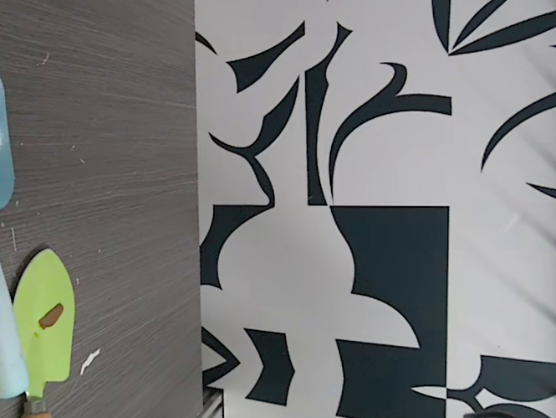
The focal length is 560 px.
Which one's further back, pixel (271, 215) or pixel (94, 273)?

Probably pixel (271, 215).

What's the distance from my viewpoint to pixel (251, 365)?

Pixel (251, 365) sits about 0.803 m away.

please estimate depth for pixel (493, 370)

0.747 m, roughly.

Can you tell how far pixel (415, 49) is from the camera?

Estimated at 0.736 m.

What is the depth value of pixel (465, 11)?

I'd say 0.724 m.

